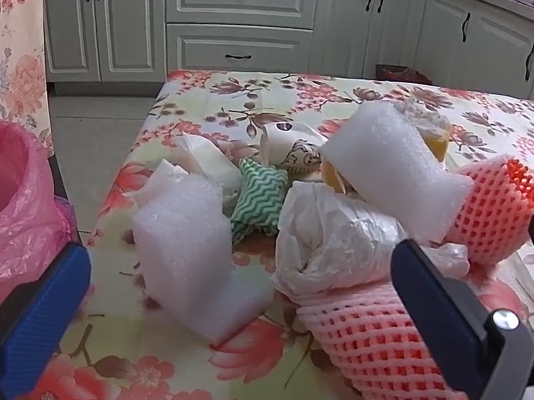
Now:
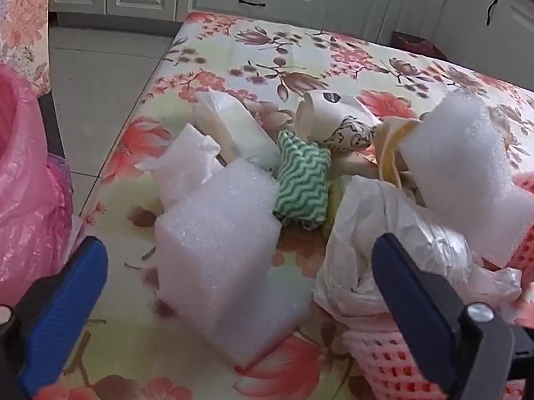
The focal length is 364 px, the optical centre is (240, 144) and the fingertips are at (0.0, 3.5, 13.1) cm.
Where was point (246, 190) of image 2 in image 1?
[194, 193]
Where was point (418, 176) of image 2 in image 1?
[345, 174]
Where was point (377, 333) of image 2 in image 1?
[323, 305]
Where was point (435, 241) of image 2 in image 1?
[359, 220]
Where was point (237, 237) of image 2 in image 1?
[190, 229]
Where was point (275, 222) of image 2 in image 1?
[226, 221]
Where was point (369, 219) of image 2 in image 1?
[305, 213]
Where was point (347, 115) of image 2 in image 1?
[298, 139]
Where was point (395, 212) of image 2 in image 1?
[323, 203]
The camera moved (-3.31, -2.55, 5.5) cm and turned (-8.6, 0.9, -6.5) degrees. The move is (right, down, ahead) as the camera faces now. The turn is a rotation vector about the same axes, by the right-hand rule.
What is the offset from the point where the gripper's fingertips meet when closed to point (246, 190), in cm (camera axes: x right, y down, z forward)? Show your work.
Same point in image 1: (194, 193)
Lens distortion: small
Corrected for the turn = (194, 193) rotated by (8.6, -0.9, 6.5) degrees = (186, 132)
Parallax in x = 186 − 246 = -60 px
Pixels from centre = 186 − 240 = -54 px
Depth = (focal length × move right − pixels from centre × move ahead) ÷ parallax = (364 × (-3.31) − (-54) × 5.5) ÷ (-60) = (-1204.84 − (-297)) ÷ (-60) = -907.84 ÷ (-60) = 15.1 cm
Right of the camera = (x − centre x) × depth ÷ focal length = (246 − 240) × 15.1 ÷ 364 = 0.2 cm
Down from the camera = (y − centre y) × depth ÷ focal length = (190 − 144) × 15.1 ÷ 364 = 1.9 cm
Offset = (right, down, depth) − fingertips = (0.2, 1.9, 15.1) − (0.0, 3.5, 13.1) = (0.2, -1.6, 2.0) cm
Between the fingers? no
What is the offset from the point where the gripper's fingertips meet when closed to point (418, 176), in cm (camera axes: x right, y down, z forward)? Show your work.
Same point in image 1: (345, 174)
Lens distortion: too large to triangulate
Depth by eye ≈ 17.1 cm
Right of the camera ≈ 9.2 cm
Down from the camera ≈ 1.7 cm
Offset = (right, down, depth) − fingertips = (9.2, 1.7, 17.1) − (0.0, 3.5, 13.1) = (9.2, -1.8, 4.0) cm
Between the fingers? no
